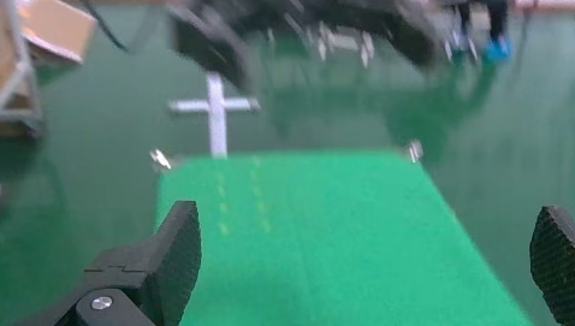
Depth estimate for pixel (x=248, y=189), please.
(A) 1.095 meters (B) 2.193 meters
(A) 1.095 meters

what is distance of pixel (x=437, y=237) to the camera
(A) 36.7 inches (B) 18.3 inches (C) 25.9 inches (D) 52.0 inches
(A) 36.7 inches

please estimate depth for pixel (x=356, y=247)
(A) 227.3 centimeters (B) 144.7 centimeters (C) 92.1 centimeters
(C) 92.1 centimeters

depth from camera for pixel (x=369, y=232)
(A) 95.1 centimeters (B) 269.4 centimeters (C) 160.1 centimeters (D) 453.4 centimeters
(A) 95.1 centimeters

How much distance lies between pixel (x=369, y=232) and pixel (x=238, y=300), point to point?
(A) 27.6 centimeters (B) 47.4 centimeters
(A) 27.6 centimeters

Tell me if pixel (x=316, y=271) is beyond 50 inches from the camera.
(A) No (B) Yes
(A) No

